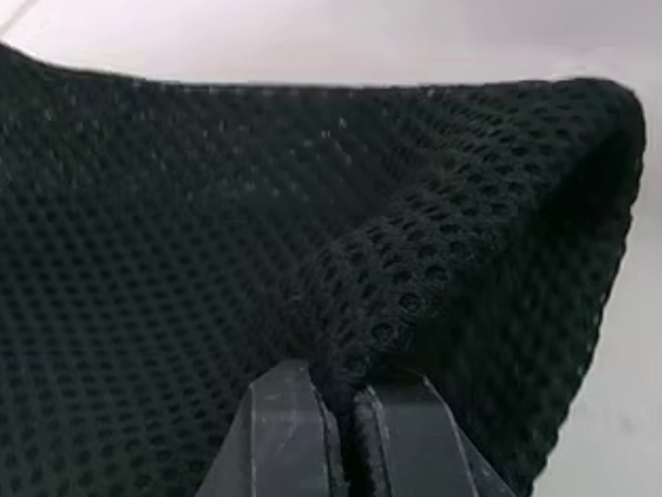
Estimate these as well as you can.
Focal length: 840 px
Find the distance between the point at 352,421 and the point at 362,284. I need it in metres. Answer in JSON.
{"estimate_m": 0.022}

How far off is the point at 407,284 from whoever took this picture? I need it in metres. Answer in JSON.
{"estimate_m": 0.095}

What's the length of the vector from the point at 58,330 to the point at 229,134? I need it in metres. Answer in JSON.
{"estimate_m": 0.050}

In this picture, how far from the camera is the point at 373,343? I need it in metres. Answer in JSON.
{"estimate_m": 0.088}

